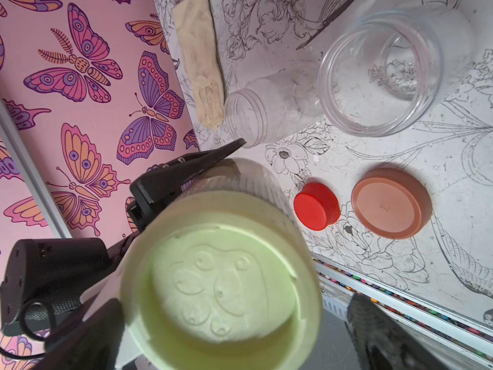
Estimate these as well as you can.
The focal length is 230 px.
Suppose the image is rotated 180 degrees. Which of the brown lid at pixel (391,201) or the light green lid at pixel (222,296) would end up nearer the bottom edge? The brown lid.
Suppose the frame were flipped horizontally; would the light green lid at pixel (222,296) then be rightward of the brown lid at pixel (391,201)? Yes.
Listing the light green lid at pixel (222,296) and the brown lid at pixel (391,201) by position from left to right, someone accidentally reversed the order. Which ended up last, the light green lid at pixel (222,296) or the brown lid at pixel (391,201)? The light green lid.
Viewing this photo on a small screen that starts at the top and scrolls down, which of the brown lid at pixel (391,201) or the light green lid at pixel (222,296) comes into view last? The light green lid.
